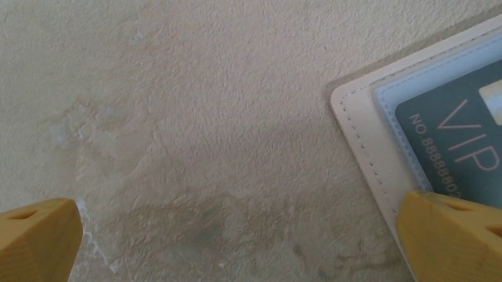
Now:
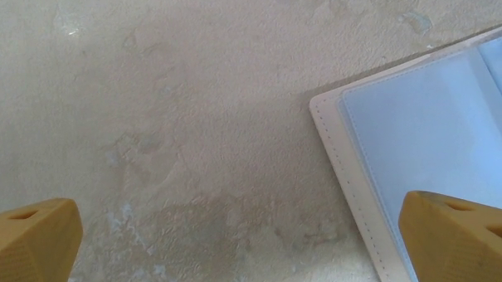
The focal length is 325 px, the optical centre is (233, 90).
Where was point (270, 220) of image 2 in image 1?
[287, 232]
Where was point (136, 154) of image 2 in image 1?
[93, 131]
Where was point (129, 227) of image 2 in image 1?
[85, 233]
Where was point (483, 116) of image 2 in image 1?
out of view
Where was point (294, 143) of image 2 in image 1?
[327, 122]
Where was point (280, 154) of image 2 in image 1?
[306, 138]
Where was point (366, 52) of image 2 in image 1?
out of view
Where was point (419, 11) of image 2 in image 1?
out of view
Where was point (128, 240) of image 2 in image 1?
[83, 251]
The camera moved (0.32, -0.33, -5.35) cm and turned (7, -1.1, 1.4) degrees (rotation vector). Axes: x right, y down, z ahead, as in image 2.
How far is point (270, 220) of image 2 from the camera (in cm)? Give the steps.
In image 1: (287, 232)
Lens distortion: small
Without the rotation = (287, 232) rotated by (-7, 1.1, -1.4) degrees = (301, 281)
Disparity in y = 281 - 220 = 61 px
Pixels from centre = 281 - 90 = 191 px
Depth = (focal length * move down - pixels from centre * move ahead) / disparity = (325 * (-0.33) - 191 * (-5.35)) / 61 = (-107.25 - (-1021.85)) / 61 = 914.6 / 61 = 15.0 cm
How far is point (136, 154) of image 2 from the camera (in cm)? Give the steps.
In image 1: (93, 131)
Lens distortion: small
Without the rotation = (93, 131) rotated by (-7, 1.1, -1.4) degrees = (99, 175)
Disparity in x = 99 - 136 = -37 px
Pixels from centre = 99 - 233 = -134 px
Depth = (focal length * move right - pixels from centre * move ahead) / disparity = (325 * 0.32 - (-134) * (-5.35)) / (-37) = (104 - 716.9) / (-37) = -612.9 / (-37) = 16.6 cm
